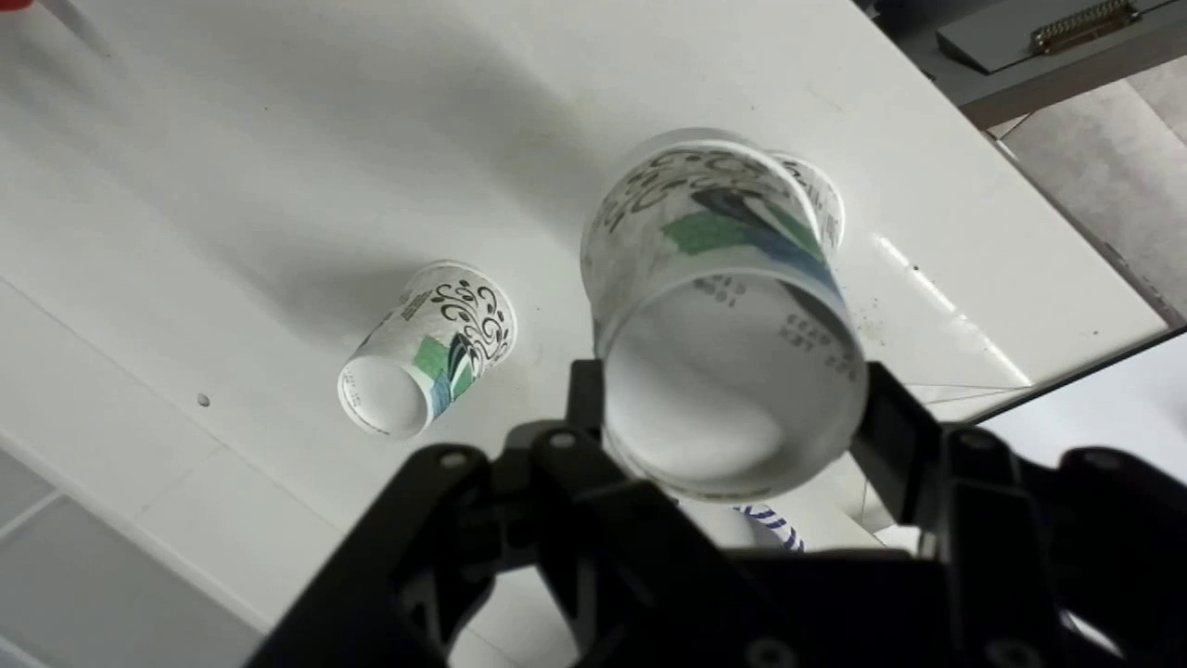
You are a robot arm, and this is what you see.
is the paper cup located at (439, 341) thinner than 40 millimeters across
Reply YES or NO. NO
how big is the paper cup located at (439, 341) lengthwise It comes to about 128 millimeters.
